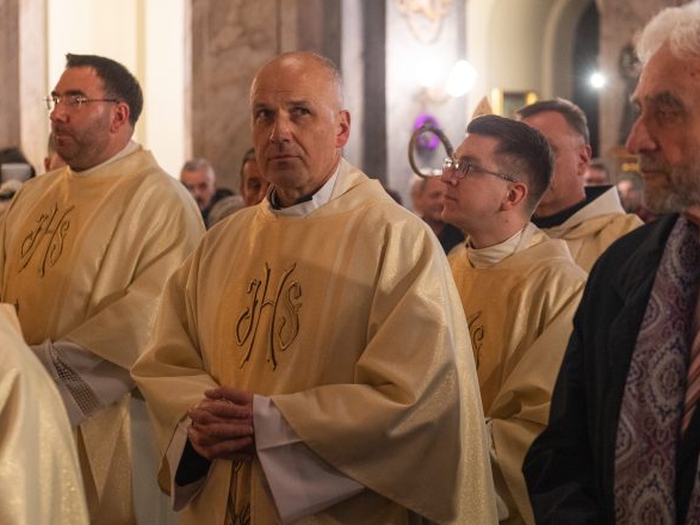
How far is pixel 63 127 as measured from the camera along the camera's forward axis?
17.4 feet

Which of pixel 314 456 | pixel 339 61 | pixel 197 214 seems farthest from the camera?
pixel 339 61

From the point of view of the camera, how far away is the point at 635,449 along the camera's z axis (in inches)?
105

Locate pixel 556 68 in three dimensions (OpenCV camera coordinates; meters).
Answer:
(2.56, -2.40, 16.81)

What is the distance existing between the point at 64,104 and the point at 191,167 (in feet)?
11.9

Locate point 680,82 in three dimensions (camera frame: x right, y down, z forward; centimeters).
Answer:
(66, -36, 272)

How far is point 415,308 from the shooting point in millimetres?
3520

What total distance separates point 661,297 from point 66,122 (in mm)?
3152

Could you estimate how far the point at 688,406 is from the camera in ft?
8.67

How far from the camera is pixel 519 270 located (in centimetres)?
427

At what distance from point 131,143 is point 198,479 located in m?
2.09

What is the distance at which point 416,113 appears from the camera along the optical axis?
10816 mm

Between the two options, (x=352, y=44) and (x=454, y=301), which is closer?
(x=454, y=301)

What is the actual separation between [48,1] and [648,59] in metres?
11.3

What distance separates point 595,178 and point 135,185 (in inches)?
186

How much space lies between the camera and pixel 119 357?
16.0 ft

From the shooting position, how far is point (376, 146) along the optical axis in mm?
10506

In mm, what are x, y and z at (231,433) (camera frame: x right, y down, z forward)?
(-299, 434, 3444)

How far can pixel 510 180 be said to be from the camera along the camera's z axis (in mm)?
4383

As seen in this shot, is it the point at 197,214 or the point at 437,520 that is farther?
the point at 197,214

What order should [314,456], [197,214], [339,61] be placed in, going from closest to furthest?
1. [314,456]
2. [197,214]
3. [339,61]

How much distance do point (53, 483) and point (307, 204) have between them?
155cm

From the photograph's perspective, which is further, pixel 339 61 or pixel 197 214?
pixel 339 61
